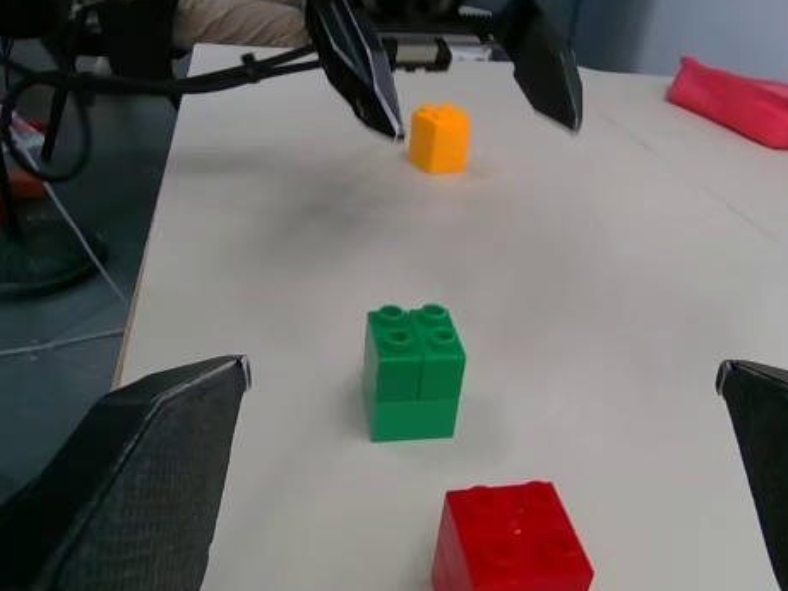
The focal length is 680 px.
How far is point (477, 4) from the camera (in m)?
0.287
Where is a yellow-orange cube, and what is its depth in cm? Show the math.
Location: (437, 137)
Endpoints: (437, 174), (442, 104)
Size in the image = sqrt((442 - 437)^2 + (174 - 104)^2) = 70 px
Real size ≈ 4.5 cm
Depth = focal length * real size / size in the image = 680 * 4.5 / 70 = 43.7 cm
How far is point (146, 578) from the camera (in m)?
0.066
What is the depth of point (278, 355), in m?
0.273
